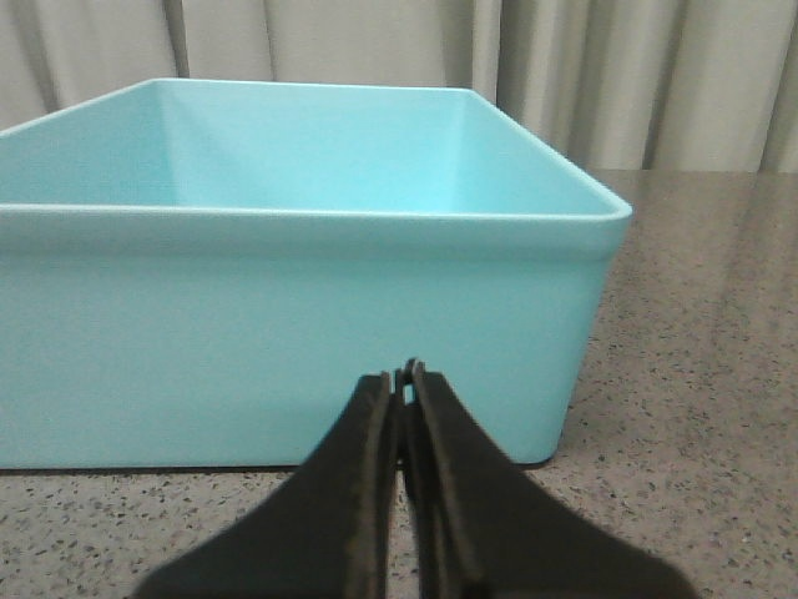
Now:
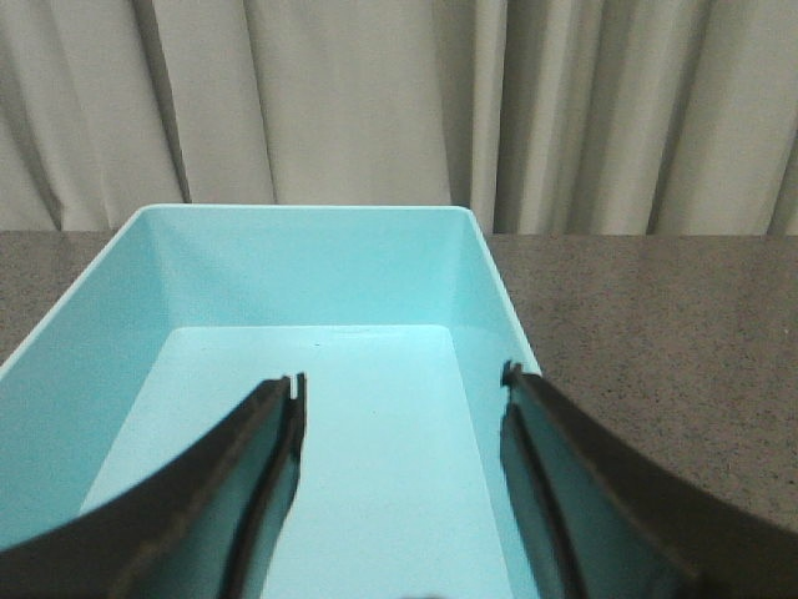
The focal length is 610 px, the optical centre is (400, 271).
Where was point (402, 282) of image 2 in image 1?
[405, 168]
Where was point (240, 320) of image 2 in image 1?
[245, 205]
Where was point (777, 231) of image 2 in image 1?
[768, 169]
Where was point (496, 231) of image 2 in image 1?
hidden
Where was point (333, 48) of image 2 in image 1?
out of view
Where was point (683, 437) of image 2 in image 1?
[683, 288]
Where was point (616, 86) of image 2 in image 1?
[611, 19]
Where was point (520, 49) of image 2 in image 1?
out of view
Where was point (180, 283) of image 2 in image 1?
[187, 163]
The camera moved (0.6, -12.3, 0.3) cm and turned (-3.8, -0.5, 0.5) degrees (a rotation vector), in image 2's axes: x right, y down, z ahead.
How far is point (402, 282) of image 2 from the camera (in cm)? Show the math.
Match in image 1: (405, 168)
Lens distortion: small
Corrected for the turn = (405, 168) rotated by (3.8, 0.5, -0.5) degrees = (409, 126)
Parallax in y = 126 - 282 = -156 px
Pixels from centre = 126 - 271 = -145 px
Depth = (focal length · move down - pixels from centre · move ahead) / parallax = (610 · (-12.3) - (-145) · 0.3) / (-156) = (-7503 - (-43.5)) / (-156) = -7459.5 / (-156) = 47.8 cm
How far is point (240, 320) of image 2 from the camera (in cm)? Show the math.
Match in image 1: (245, 205)
Lens distortion: small
Corrected for the turn = (245, 205) rotated by (3.8, 0.5, -0.5) degrees = (248, 165)
Parallax in y = 165 - 320 = -155 px
Pixels from centre = 165 - 271 = -106 px
Depth = (focal length · move down - pixels from centre · move ahead) / parallax = (610 · (-12.3) - (-106) · 0.3) / (-155) = (-7503 - (-31.8)) / (-155) = -7471.2 / (-155) = 48.2 cm
